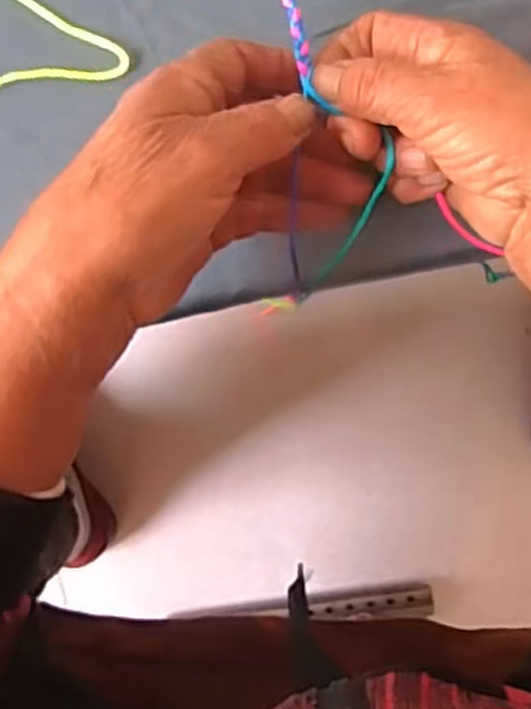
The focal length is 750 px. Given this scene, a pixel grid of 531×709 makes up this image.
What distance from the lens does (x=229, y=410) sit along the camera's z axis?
80.1cm

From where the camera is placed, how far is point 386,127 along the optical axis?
28.5cm

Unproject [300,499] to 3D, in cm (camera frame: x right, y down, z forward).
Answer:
(4.1, 15.2, 80.5)

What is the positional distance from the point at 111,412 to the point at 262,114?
55.4cm

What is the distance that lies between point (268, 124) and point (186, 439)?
56.5cm

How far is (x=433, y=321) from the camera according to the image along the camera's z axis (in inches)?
30.07

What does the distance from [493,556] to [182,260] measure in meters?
0.65

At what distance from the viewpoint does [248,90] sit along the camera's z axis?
11.74 inches

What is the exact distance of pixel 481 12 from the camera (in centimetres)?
32.9

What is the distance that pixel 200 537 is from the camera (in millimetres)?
811

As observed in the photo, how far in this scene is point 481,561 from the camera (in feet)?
2.62

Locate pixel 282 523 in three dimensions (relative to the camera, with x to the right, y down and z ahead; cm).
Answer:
(2.3, 17.6, 80.5)

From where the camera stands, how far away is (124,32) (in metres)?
0.33

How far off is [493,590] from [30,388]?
0.68 meters

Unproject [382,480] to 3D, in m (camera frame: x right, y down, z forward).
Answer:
(0.128, 0.134, 0.797)

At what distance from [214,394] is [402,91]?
55.8cm

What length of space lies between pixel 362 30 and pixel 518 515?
62.5cm

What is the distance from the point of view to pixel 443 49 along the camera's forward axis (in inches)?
10.64
